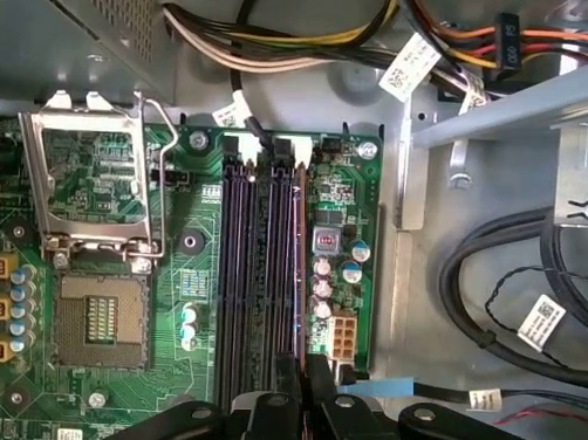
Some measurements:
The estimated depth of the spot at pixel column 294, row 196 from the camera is 19.1 cm.
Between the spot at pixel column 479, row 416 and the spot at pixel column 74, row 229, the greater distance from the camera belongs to the spot at pixel column 479, row 416.
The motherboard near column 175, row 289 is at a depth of 20.0 cm.
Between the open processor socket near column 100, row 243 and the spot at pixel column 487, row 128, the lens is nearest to the spot at pixel column 487, row 128.
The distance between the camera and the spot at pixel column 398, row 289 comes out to 21.9 cm.
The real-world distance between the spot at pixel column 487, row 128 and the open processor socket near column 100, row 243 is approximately 15.3 cm.
